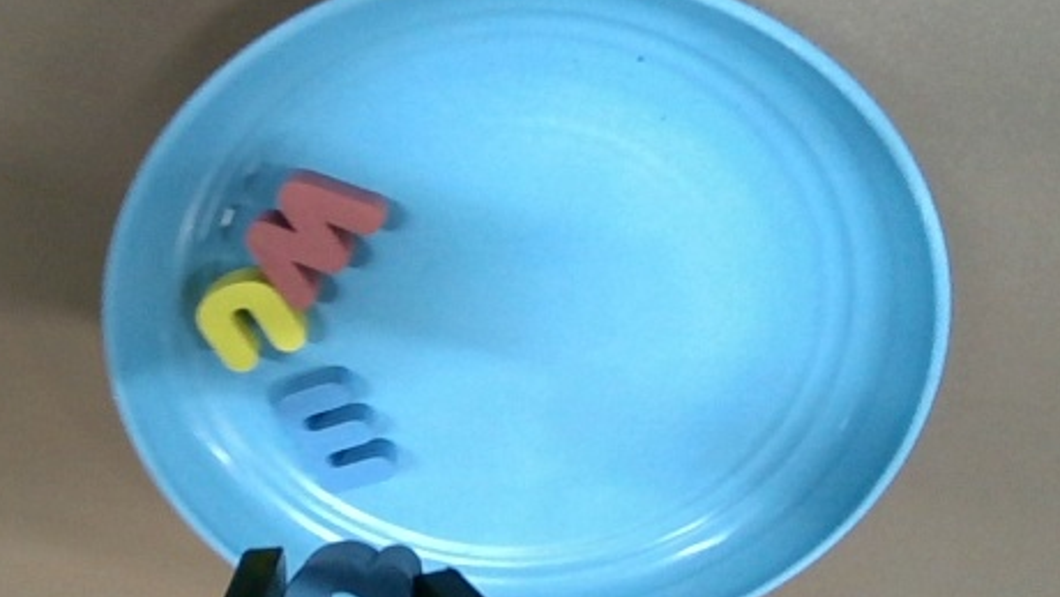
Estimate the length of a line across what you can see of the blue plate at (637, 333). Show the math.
Real size ≈ 18.9 cm
Edges: (137, 180), (930, 399)
Size in pixels = sqrt((930 - 137)^2 + (399 - 180)^2) = 823 px
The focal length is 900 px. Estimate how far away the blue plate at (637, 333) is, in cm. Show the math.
Depth = focal length * real size / size in pixels = 900 * 18.9 / 823 = 20.7 cm
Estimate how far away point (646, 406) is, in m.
0.237
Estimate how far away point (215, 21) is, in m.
0.199
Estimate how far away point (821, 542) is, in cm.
23.1
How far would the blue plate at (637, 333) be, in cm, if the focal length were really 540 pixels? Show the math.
Depth = focal length * real size / size in pixels = 540 * 18.9 / 823 = 12.4 cm
